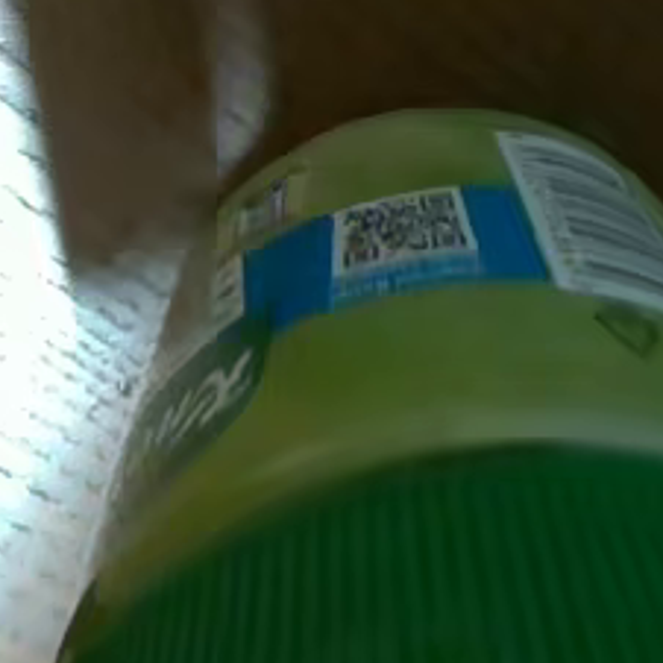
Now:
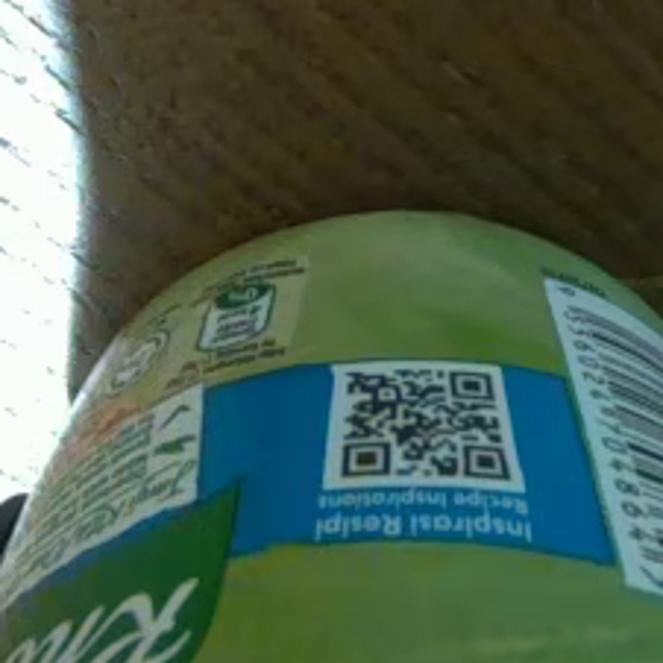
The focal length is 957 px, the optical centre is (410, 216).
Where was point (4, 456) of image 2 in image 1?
[56, 332]
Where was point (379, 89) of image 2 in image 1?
out of view
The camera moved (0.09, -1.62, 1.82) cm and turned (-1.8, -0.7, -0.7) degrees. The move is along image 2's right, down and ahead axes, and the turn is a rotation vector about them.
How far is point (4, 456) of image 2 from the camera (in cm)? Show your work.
In image 1: (56, 332)
Lens distortion: small
Corrected for the turn = (56, 332) rotated by (1.8, 0.7, 0.7) degrees = (69, 297)
Disparity in y = 297 − 456 = -159 px
Pixels from centre = 297 − 216 = 81 px
Depth = (focal length × move down − pixels from centre × move ahead) ÷ disparity = (957 × (-1.62) − 81 × 1.82) ÷ (-159) = (-1550.34 − 147.42) ÷ (-159) = -1697.76 ÷ (-159) = 10.7 cm
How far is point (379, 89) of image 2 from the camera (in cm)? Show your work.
In image 1: out of view, so can't triangulate
Estimated depth ≈ 8.9 cm
